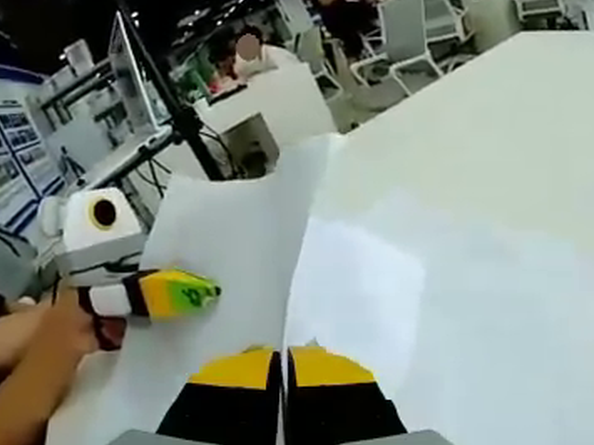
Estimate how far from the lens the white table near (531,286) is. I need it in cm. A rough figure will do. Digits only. 20
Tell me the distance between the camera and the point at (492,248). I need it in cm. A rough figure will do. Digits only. 25
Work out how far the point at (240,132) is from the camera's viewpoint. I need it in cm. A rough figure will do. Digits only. 202
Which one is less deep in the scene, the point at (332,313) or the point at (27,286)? point at (332,313)
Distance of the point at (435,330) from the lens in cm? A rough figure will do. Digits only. 22
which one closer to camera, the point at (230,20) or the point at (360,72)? point at (360,72)
